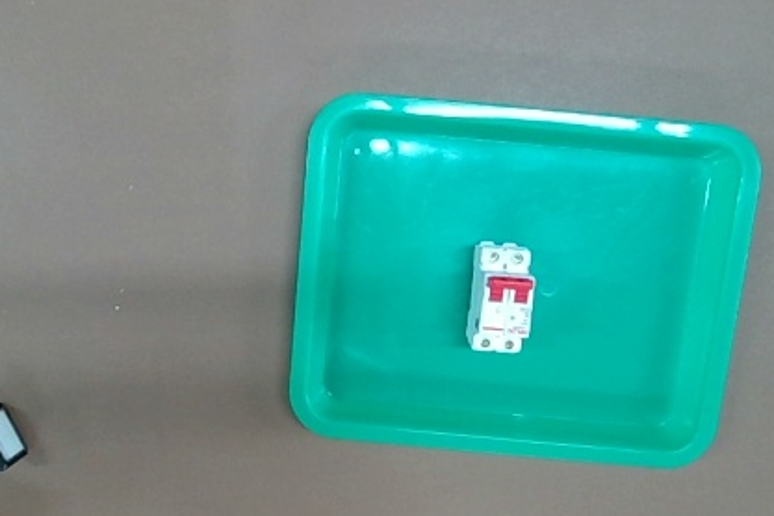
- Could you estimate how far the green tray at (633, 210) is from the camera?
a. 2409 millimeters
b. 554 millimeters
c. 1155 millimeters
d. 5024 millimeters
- b
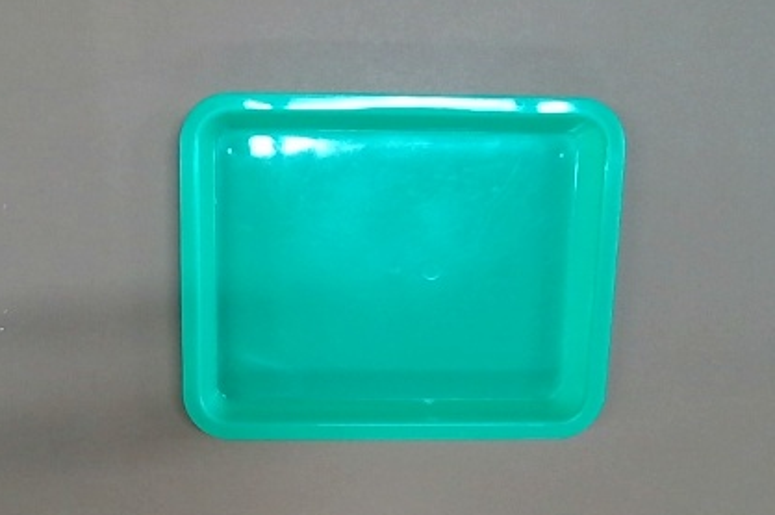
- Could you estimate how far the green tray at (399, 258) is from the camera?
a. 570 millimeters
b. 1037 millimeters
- a
